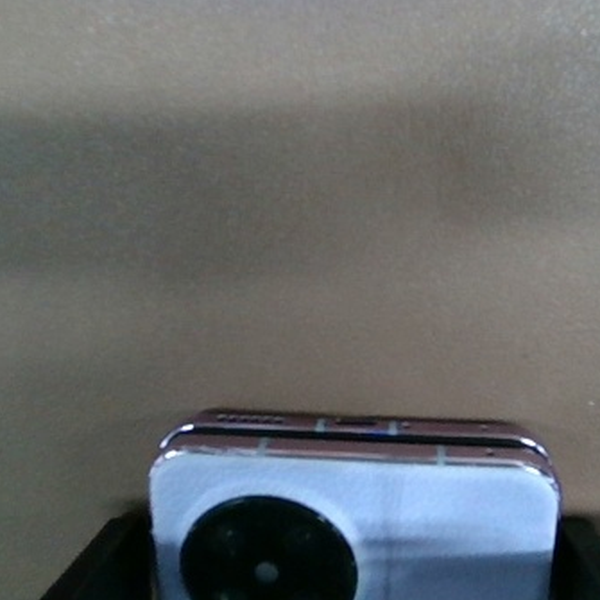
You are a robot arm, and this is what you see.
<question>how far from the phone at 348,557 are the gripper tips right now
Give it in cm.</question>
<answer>Approximately 4.7 centimetres.</answer>
